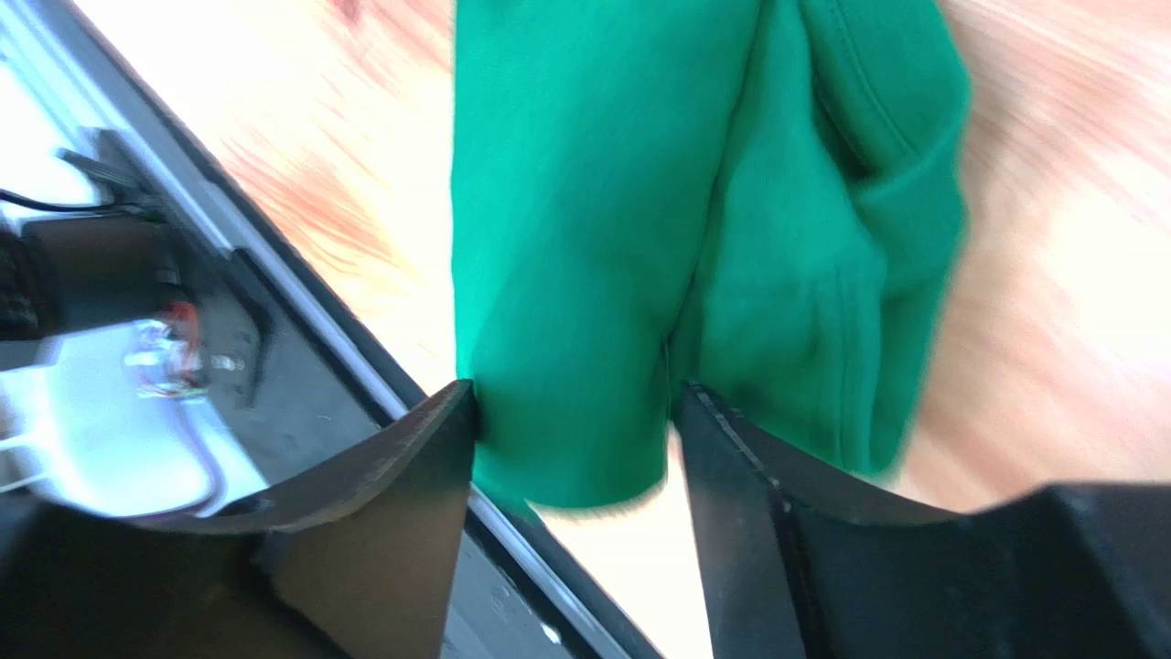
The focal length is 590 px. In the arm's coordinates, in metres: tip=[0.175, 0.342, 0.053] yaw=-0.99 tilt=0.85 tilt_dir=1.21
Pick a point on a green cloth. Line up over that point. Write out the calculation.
Green cloth: pixel (709, 204)
Where the gripper would land: (575, 395)
Gap right in the image ≈ 0.029 m
Gap up in the image ≈ 0.047 m
Image right, in the arm's axes = (cos(yaw), sin(yaw)) = (cos(-0.99), sin(-0.99)) = (0.549, -0.836)
Image up, in the arm's axes = (-sin(yaw), cos(yaw)) = (0.836, 0.549)
Move = gap right × image right + gap up × image up = 0.029 × (0.549, -0.836) + 0.047 × (0.836, 0.549) = (0.055, 0.002) m
Goal = tip + move = (0.175, 0.342) + (0.055, 0.002) = (0.230, 0.344) m
Length of the move = √(0.055² + 0.002²) = 0.055 m
Lined up before moving (within 0.02 m)? 0.055 ≥ 0.02, so no
